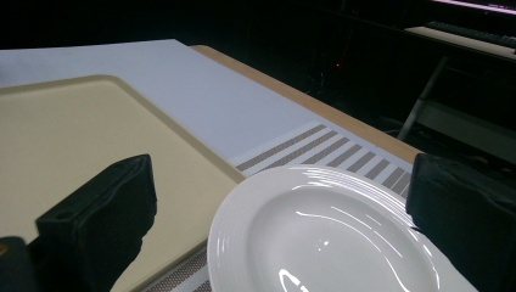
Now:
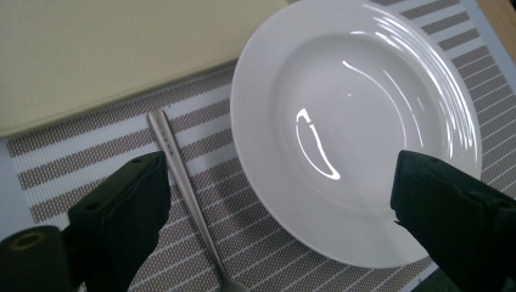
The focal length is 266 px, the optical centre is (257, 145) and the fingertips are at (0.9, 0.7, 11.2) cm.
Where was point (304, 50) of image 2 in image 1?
[262, 213]
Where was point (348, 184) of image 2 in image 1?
out of view
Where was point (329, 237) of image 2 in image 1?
out of view
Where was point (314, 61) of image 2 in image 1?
[274, 220]
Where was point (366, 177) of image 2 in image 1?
out of view
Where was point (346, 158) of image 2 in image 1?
out of view
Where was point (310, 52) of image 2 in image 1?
[268, 214]
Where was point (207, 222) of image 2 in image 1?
out of view
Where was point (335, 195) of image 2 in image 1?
out of view
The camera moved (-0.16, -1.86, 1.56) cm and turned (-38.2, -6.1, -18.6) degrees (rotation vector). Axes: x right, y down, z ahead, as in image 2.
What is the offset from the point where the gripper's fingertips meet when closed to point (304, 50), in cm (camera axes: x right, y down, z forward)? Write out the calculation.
In image 1: (262, 213)
Lens distortion: small, but there's too little parallax to triangulate reliably
Depth by eye ~ 21.0 cm
Right of the camera = (x - centre x) * depth / focal length = (304 - 257) * 21.0 / 266 = 3.7 cm
Down from the camera = (y - centre y) * depth / focal length = (50 - 145) * 21.0 / 266 = -7.5 cm
Offset = (right, down, depth) - fingertips = (3.7, -7.5, 21.0) - (0.9, 0.7, 11.2) = (2.8, -8.2, 9.8) cm
Between the fingers? no
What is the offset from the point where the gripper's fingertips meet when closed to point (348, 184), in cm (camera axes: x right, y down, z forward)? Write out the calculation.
In image 1: out of view, so can't triangulate
Depth by eye ~ 20.9 cm
Right of the camera = (x - centre x) * depth / focal length = (348 - 257) * 20.9 / 266 = 7.1 cm
Down from the camera = (y - centre y) * depth / focal length = (184 - 145) * 20.9 / 266 = 3.1 cm
Offset = (right, down, depth) - fingertips = (7.1, 3.1, 20.9) - (0.9, 0.7, 11.2) = (6.2, 2.4, 9.7) cm
Between the fingers? no
